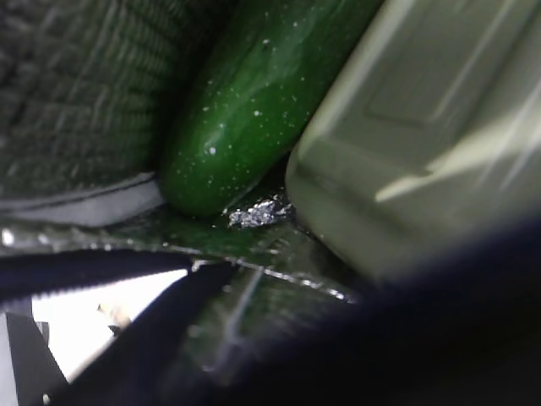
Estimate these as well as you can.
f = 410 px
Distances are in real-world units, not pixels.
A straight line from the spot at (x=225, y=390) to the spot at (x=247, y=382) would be 0.4 cm long.
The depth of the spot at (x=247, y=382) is 6.1 cm.
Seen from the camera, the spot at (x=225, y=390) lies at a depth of 5.8 cm.
